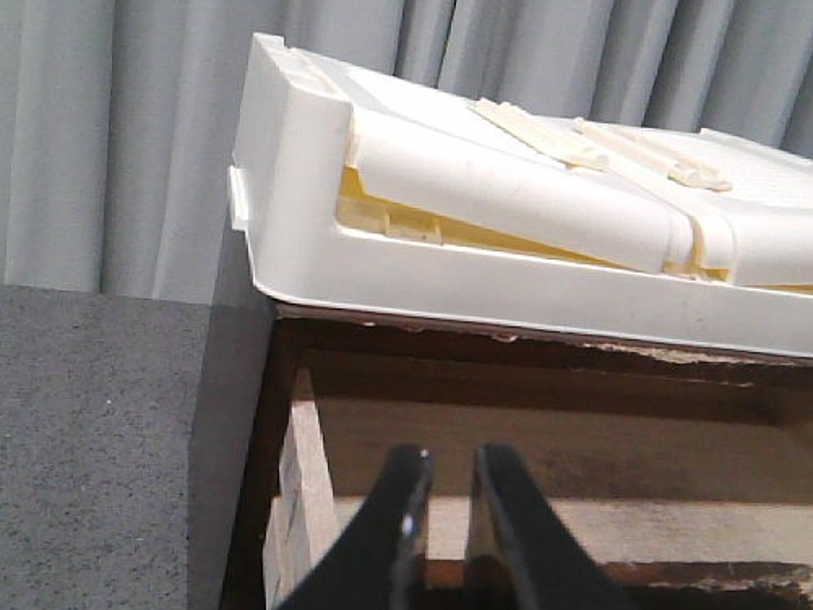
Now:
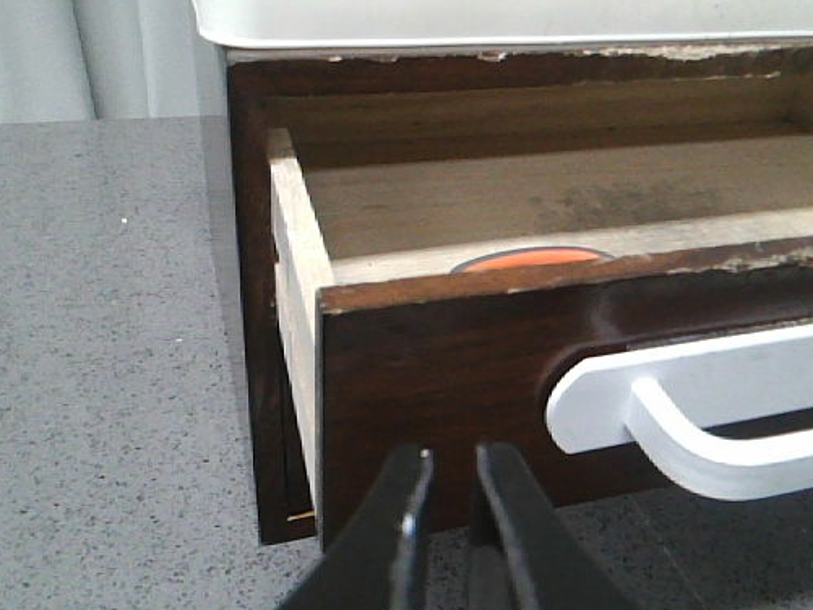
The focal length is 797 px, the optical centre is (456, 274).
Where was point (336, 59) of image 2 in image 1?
[370, 324]
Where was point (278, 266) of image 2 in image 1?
[277, 501]
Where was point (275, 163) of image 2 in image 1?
[296, 405]
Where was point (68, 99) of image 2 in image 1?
[78, 271]
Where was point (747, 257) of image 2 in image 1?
[720, 577]
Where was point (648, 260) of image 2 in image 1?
[632, 569]
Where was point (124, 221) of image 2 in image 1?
[108, 402]
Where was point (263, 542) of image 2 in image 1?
out of view
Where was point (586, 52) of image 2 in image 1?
[585, 344]
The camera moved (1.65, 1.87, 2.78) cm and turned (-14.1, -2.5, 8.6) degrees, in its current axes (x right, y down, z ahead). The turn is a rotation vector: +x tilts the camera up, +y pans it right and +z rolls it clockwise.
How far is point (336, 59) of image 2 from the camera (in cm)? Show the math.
Match in image 1: (370, 324)
Lens distortion: small
Corrected for the turn = (370, 324) rotated by (14.1, 2.5, -8.6) degrees = (398, 137)
Parallax in y = 137 - 59 = 78 px
Pixels from centre = 137 - 274 = -137 px
Depth = (focal length * move down - pixels from centre * move ahead) / parallax = (797 * 1.87 - (-137) * 2.78) / 78 = (1490.39 - (-380.86)) / 78 = 1871.25 / 78 = 24.0 cm
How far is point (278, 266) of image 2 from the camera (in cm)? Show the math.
Match in image 1: (277, 501)
Lens distortion: small
Corrected for the turn = (277, 501) rotated by (14.1, 2.5, -8.6) degrees = (340, 319)
Parallax in x = 340 - 278 = 62 px
Pixels from centre = 340 - 456 = -116 px
Depth = (focal length * move right - pixels from centre * move ahead) / parallax = (797 * 1.65 - (-116) * 2.78) / 62 = (1315.05 - (-322.48)) / 62 = 1637.53 / 62 = 26.4 cm
